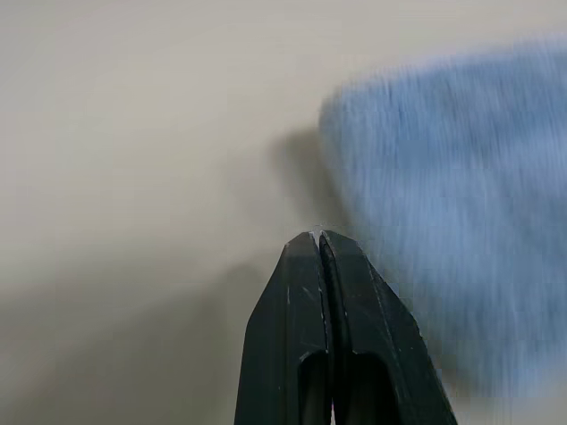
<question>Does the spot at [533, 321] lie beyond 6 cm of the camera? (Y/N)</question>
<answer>Y</answer>
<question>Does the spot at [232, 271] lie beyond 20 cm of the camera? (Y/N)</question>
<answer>N</answer>
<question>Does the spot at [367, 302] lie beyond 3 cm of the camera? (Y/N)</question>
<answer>Y</answer>
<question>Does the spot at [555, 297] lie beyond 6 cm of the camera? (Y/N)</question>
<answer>Y</answer>
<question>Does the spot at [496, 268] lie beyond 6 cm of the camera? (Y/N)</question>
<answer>Y</answer>
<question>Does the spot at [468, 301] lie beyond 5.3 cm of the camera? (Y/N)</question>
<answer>Y</answer>
